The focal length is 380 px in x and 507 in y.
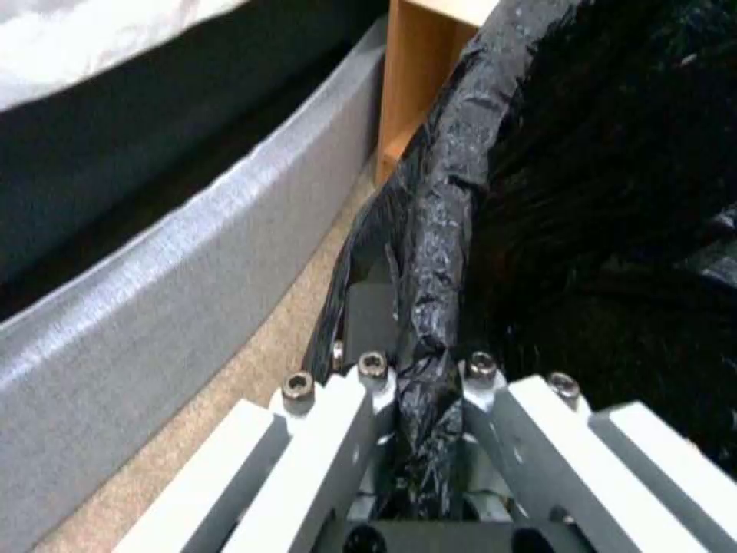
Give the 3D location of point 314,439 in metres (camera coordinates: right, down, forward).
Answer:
(-0.011, 0.025, 0.077)

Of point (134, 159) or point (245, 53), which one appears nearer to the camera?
point (134, 159)

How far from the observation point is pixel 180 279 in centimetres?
38.9

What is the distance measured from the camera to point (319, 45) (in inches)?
21.52

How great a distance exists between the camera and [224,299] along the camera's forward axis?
18.08 inches

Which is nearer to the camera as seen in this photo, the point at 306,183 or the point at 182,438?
the point at 182,438

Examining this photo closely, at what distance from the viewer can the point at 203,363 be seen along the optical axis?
47.4 centimetres

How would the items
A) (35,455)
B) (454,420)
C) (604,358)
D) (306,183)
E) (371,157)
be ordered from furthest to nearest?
(371,157)
(306,183)
(35,455)
(604,358)
(454,420)

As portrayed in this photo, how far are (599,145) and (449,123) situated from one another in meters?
0.11

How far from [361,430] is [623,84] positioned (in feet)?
0.56

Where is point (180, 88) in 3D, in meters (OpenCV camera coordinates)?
(-0.194, -0.146, 0.388)

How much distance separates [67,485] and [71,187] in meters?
0.23

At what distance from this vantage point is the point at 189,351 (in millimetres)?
442

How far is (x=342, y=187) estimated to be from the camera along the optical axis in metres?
0.66

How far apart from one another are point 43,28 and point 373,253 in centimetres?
26.8

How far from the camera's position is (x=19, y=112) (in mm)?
284

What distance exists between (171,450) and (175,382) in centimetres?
6.3

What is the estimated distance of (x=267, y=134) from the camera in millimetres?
492

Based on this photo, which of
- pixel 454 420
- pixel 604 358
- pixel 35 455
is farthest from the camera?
pixel 35 455

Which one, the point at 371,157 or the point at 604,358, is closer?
the point at 604,358

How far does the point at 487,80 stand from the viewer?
12.5 cm

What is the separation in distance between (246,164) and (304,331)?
0.20m

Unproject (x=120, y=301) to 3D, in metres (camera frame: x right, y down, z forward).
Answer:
(-0.228, 0.019, 0.346)
